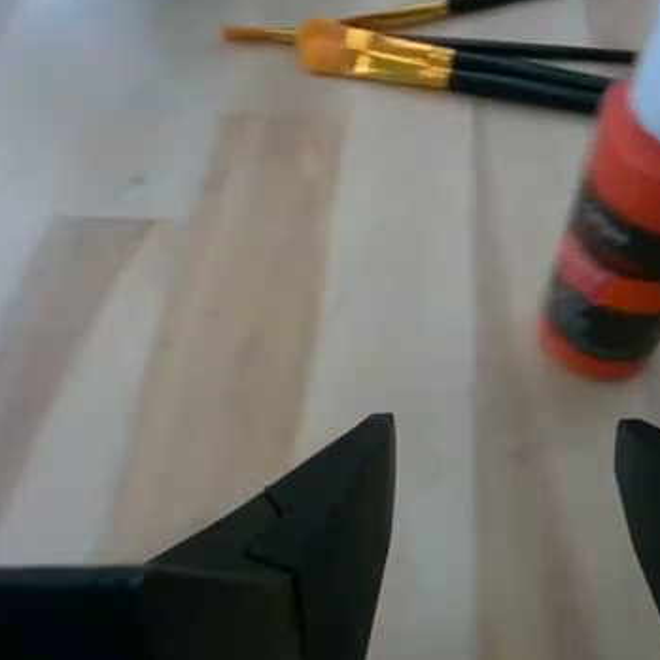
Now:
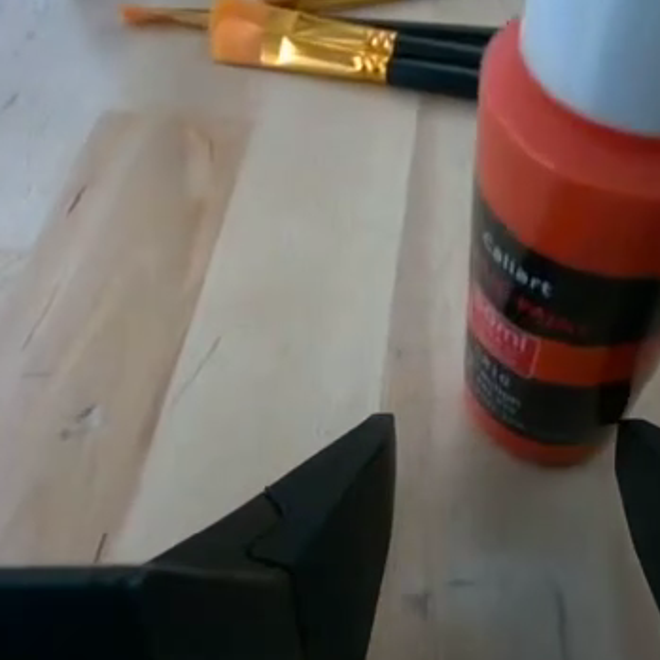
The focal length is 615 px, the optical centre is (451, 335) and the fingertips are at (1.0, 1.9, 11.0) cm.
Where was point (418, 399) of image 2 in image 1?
[502, 330]
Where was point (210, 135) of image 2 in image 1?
[313, 133]
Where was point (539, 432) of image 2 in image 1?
[600, 350]
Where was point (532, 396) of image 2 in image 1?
[599, 319]
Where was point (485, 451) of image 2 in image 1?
[553, 366]
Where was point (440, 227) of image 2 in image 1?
[501, 203]
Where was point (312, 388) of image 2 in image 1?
[425, 321]
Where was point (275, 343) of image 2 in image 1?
[391, 289]
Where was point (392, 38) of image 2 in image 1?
[448, 53]
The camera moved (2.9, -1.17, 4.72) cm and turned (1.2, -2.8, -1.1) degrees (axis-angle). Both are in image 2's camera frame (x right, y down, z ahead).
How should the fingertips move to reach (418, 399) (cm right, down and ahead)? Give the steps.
Same point in image 1: (502, 330)
Lens distortion: small
Without the rotation = (502, 330) rotated by (-1.2, 2.8, 1.1) degrees = (532, 344)
Shift in x = 532 - 418 = 114 px
Pixels from centre = 532 - 451 = 81 px
Depth = (focal length · move right - pixels from centre · move ahead) / shift = (615 · 2.9 - 81 · 4.72) / 114 = (1783.5 - 382.32) / 114 = 1401.18 / 114 = 12.3 cm
Right of the camera = (x - centre x) · depth / focal length = (418 - 451) · 12.3 / 615 = -0.7 cm
Down from the camera = (y - centre y) · depth / focal length = (399 - 335) · 12.3 / 615 = 1.3 cm
Offset = (right, down, depth) - fingertips = (-0.7, 1.3, 12.3) - (1.0, 1.9, 11.0) = (-1.7, -0.6, 1.3) cm
Between the fingers? maybe
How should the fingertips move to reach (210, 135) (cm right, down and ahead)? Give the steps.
Same point in image 1: (313, 133)
Lens distortion: small
Without the rotation = (313, 133) rotated by (-1.2, 2.8, 1.1) degrees = (349, 147)
Shift in x = 349 - 210 = 139 px
Pixels from centre = 349 - 451 = -102 px
Depth = (focal length · move right - pixels from centre · move ahead) / shift = (615 · 2.9 - (-102) · 4.72) / 139 = (1783.5 - (-481.44)) / 139 = 2264.94 / 139 = 16.3 cm
Right of the camera = (x - centre x) · depth / focal length = (210 - 451) · 16.3 / 615 = -6.4 cm
Down from the camera = (y - centre y) · depth / focal length = (135 - 335) · 16.3 / 615 = -5.3 cm
Offset = (right, down, depth) - fingertips = (-6.4, -5.3, 16.3) - (1.0, 1.9, 11.0) = (-7.4, -7.2, 5.3) cm
Between the fingers? no
